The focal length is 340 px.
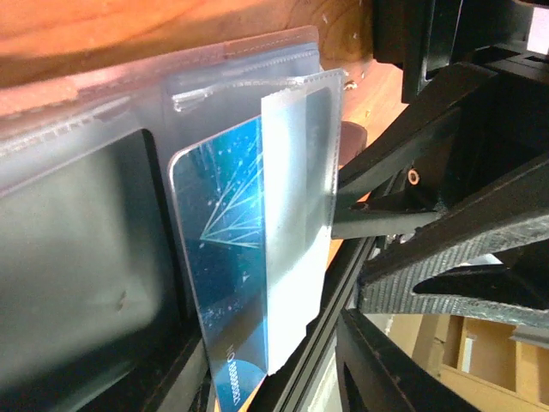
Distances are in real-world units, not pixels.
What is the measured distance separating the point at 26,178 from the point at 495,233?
0.317ft

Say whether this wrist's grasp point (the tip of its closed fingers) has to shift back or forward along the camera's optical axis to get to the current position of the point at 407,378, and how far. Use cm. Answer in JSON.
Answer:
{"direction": "back", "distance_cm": 3.7}

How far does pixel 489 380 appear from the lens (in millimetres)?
2855

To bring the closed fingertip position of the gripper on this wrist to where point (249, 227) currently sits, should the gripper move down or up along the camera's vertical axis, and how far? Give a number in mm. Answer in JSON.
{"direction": "up", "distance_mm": 30}

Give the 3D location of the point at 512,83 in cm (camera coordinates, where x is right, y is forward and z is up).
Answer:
(7.8, 10.8, 4.0)

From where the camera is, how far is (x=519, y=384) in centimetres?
275.2

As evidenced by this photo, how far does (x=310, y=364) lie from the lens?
23.0 cm

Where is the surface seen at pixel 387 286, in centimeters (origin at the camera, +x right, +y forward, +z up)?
(3.0, 8.8, -2.1)

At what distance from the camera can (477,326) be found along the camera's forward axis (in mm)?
3158

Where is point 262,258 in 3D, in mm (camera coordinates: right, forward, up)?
(-2, 86, -13)

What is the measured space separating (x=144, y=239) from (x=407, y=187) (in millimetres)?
114

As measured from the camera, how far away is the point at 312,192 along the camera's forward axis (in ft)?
0.321

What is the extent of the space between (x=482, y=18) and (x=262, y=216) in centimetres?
17.1

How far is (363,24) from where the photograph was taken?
177 millimetres

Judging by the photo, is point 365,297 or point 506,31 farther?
point 506,31

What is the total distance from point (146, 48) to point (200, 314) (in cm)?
5.6

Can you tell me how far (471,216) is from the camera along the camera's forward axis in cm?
8.3

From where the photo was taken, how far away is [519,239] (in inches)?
3.18

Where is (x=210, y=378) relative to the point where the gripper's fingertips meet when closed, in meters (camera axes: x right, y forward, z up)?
(-0.017, -0.010, -0.009)

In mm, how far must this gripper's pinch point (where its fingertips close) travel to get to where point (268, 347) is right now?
12

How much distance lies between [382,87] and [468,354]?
3579mm

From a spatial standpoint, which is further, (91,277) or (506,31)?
(506,31)

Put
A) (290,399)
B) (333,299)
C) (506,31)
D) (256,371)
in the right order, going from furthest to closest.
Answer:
(333,299)
(290,399)
(506,31)
(256,371)

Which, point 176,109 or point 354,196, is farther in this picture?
point 354,196

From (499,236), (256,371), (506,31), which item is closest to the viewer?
(499,236)

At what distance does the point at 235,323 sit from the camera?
0.084 m

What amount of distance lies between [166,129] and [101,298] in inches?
1.50
